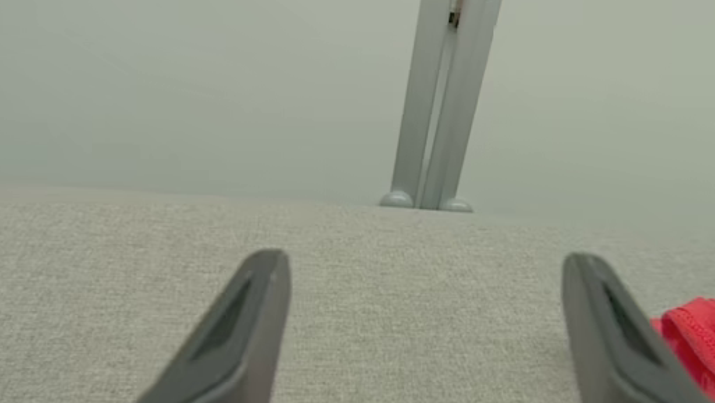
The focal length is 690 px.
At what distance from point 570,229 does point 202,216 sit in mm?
253

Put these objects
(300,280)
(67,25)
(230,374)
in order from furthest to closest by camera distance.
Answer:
(67,25) > (300,280) > (230,374)

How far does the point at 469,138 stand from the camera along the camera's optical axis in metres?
0.77

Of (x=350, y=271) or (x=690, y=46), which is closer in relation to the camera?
(x=350, y=271)

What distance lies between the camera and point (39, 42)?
0.69 m

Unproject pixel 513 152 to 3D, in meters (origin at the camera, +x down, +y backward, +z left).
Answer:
(-0.057, -0.786, -0.182)

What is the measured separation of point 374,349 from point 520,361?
2.77 inches

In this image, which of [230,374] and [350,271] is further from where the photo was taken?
[350,271]

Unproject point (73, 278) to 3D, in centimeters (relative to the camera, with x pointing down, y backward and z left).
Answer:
(3.8, -34.1, 13.9)

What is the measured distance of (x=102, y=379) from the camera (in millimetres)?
278

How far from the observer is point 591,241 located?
0.46 metres

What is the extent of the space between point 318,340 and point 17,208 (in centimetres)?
21.1

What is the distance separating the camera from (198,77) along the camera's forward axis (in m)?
0.72

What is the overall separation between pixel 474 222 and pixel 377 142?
31.3 centimetres

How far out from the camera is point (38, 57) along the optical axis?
0.70 metres

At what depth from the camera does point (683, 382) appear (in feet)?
0.26

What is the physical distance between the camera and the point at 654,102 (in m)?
0.77

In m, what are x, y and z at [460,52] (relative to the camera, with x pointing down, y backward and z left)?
(-0.159, -0.729, -0.111)

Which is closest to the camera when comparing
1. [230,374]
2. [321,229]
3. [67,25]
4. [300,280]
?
[230,374]

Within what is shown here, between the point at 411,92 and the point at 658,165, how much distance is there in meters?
0.32

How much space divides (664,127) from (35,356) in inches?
28.39

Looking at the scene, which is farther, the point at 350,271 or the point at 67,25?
the point at 67,25

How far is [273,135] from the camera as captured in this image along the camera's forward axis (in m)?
0.76
